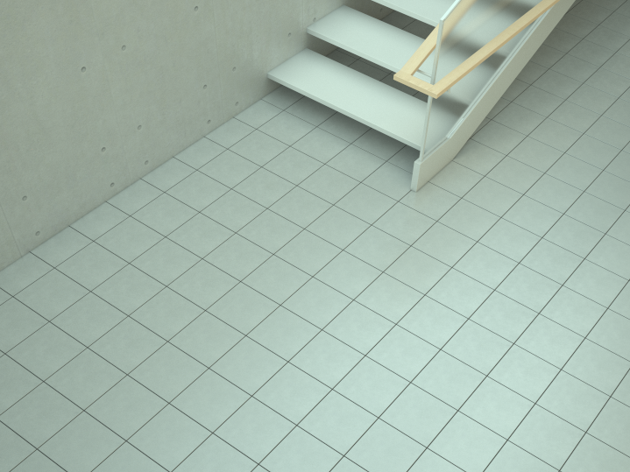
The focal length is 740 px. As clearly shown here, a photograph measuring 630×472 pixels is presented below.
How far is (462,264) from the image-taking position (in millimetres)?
4970

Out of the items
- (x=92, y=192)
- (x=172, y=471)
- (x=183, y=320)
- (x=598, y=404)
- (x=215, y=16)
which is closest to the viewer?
(x=172, y=471)

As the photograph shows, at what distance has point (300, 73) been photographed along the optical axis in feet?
20.7

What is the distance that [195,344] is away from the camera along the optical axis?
440cm

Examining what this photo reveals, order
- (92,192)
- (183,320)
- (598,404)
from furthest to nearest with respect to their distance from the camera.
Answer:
(92,192)
(183,320)
(598,404)

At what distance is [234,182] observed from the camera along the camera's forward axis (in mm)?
5551

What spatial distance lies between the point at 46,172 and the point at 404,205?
2.32 metres

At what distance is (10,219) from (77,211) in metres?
0.50

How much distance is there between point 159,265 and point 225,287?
0.47m

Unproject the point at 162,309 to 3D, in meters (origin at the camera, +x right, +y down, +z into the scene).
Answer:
(-0.92, 0.44, 4.61)

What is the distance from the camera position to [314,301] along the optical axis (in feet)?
15.4

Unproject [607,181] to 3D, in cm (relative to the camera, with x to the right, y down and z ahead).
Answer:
(214, -39, 568)

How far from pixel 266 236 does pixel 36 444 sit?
2024mm

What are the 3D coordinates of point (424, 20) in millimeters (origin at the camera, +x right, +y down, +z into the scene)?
(849, -1581, 6337)

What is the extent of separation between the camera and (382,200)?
5.45 meters

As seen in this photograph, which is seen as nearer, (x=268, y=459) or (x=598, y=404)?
(x=268, y=459)

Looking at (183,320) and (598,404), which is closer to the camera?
(598,404)

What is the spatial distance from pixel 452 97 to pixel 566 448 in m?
2.56

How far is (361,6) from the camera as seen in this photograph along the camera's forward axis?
700 centimetres

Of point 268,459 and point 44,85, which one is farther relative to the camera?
point 44,85

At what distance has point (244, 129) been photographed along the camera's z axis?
6036 millimetres

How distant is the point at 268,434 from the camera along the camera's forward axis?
3.92m

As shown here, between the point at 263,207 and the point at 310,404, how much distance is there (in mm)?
1712
